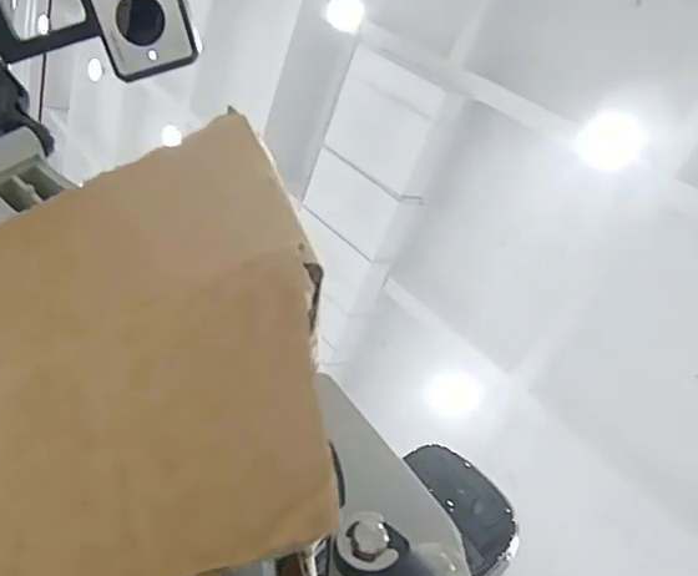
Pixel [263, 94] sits 5.67 m from the camera.
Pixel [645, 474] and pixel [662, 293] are 1.25 m apart.
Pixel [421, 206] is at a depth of 5.10 m.
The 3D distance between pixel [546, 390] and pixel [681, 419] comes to 0.90 m.
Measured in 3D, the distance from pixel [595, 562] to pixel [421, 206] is 3.07 m.
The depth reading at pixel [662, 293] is 4.16 m.
